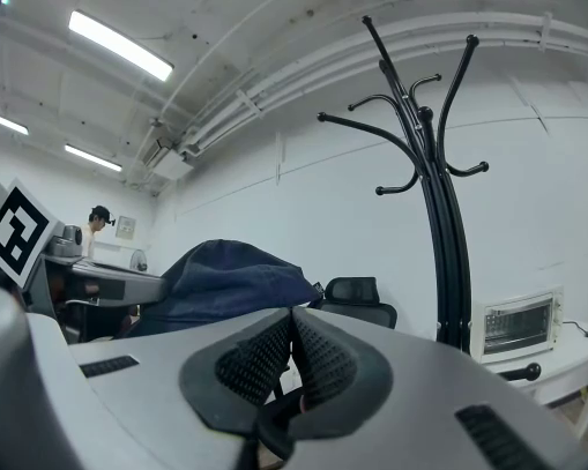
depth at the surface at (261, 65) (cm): 151.6
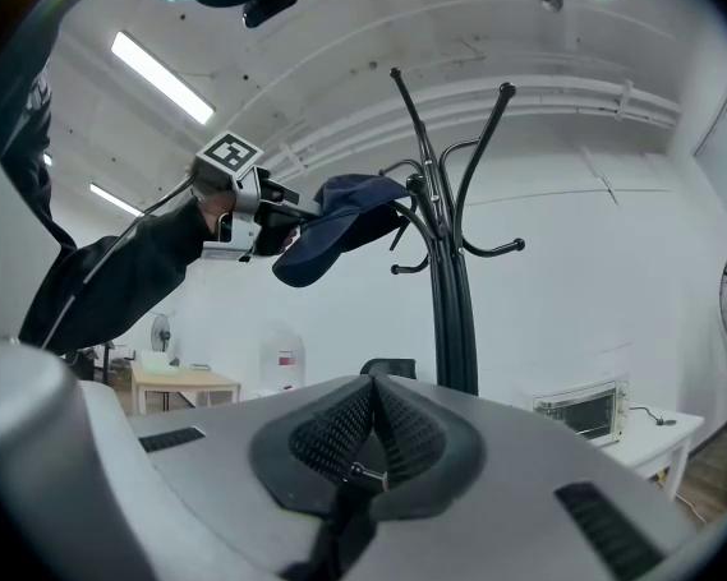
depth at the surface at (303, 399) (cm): 7.9
